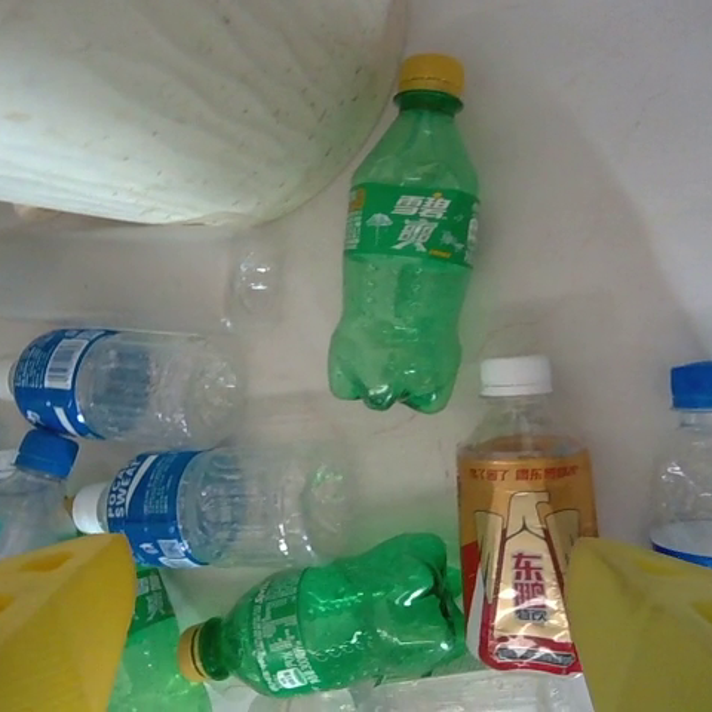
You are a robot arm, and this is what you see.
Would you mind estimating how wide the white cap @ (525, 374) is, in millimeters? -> 16
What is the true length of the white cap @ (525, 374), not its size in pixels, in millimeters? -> 30
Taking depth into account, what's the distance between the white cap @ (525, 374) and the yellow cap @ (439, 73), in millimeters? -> 139
